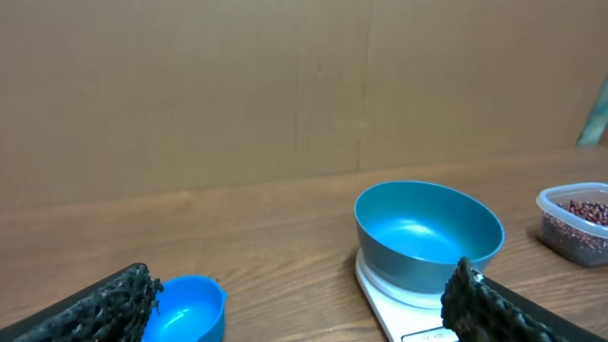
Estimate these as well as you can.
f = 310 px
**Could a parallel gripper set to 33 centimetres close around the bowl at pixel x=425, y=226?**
yes

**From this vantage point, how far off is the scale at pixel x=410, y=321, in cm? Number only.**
33

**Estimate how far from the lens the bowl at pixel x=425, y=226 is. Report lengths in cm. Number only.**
43

